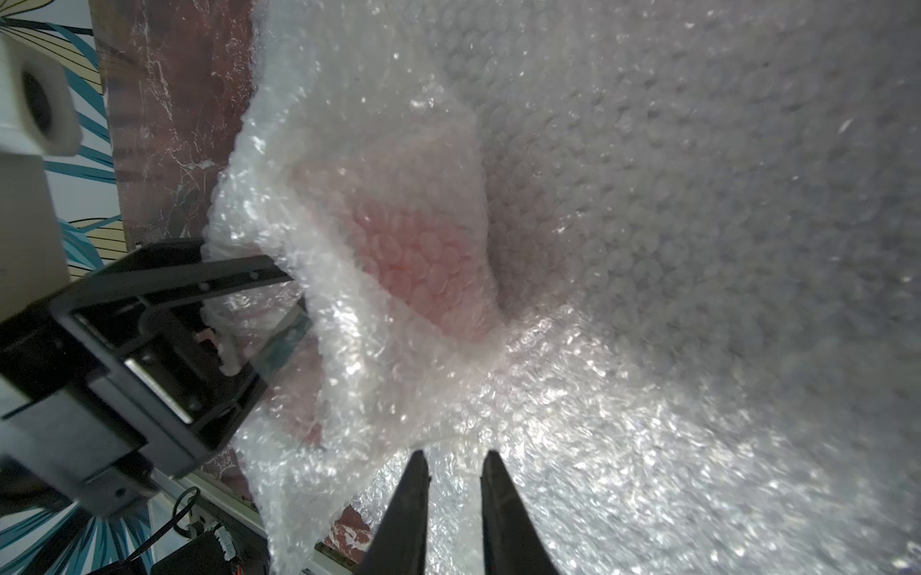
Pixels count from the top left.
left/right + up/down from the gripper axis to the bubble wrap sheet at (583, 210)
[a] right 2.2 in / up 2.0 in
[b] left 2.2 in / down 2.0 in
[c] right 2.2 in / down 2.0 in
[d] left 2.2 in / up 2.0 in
[a] right 2.2 in / up 2.0 in

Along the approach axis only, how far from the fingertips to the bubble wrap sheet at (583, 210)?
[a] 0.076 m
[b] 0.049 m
[a] 0.076 m

